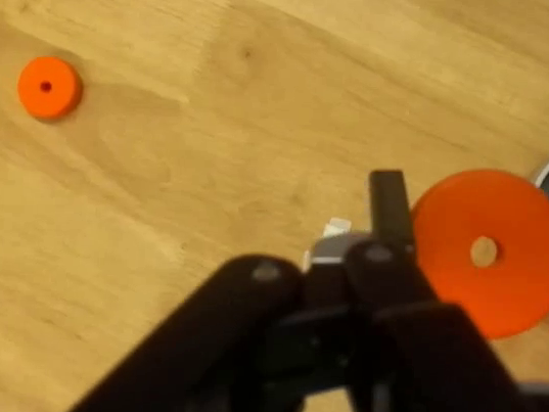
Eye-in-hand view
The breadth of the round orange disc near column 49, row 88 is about 0.039 meters.
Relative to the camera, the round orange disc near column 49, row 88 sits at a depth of 0.456 meters.
